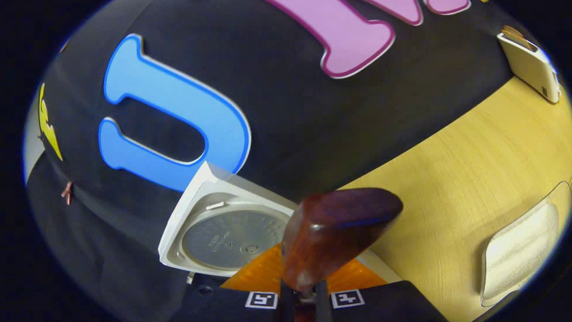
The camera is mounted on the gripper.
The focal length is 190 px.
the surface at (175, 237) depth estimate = 0.206 meters.
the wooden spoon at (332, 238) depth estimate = 0.055 meters.
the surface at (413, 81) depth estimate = 0.233 meters.
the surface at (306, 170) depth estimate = 0.388 meters.
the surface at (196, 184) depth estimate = 0.197 meters.
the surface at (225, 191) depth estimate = 0.202 meters.
